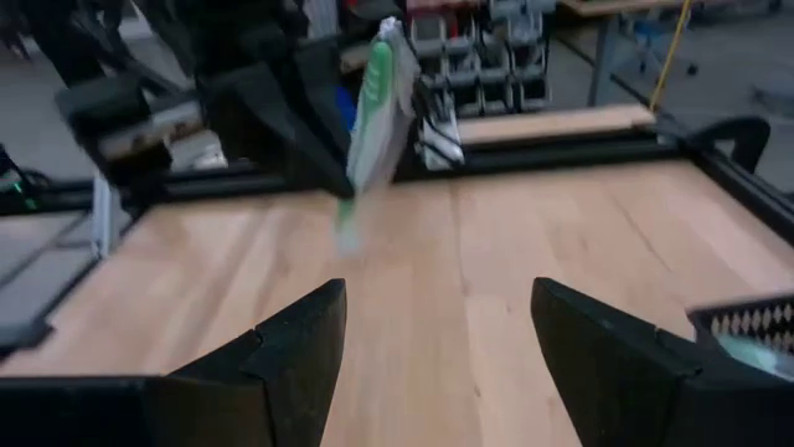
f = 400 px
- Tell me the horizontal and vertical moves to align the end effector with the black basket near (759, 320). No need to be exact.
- right 226mm, down 94mm
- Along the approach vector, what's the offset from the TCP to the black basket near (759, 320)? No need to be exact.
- roughly 127mm
